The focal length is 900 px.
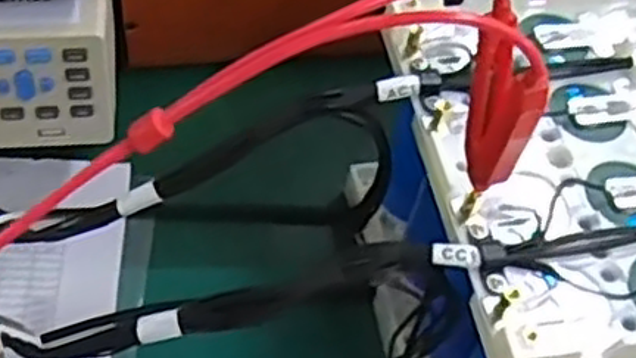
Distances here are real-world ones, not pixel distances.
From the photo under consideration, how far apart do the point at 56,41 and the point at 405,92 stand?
6.67 inches

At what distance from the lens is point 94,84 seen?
44.0 cm

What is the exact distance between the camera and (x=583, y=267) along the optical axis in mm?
351

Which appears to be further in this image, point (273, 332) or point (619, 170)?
point (273, 332)

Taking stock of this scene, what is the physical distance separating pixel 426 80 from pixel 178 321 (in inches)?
5.85

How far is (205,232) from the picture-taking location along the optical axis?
1.703ft

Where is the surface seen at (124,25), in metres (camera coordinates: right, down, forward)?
(-0.117, -0.092, 0.529)

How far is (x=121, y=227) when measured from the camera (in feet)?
1.67

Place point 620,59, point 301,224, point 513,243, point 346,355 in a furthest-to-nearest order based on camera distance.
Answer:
1. point 301,224
2. point 346,355
3. point 620,59
4. point 513,243

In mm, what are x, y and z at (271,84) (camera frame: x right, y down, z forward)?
(-27, -55, 524)

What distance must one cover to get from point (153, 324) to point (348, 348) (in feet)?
0.38

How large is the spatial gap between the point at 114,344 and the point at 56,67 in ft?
0.45

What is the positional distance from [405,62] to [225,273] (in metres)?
0.17

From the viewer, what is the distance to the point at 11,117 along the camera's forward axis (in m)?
0.45

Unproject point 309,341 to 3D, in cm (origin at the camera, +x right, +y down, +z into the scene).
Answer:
(-0.5, 8.2, 46.2)

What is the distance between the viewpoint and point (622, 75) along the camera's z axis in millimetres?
405

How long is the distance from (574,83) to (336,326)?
0.17 meters

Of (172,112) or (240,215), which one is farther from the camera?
(240,215)

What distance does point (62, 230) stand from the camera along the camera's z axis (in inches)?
16.55

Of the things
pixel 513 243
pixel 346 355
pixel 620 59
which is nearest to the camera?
pixel 513 243

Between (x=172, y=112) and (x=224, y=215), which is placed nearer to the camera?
(x=172, y=112)

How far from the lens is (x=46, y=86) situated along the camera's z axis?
0.44 meters

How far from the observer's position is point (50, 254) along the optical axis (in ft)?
1.61
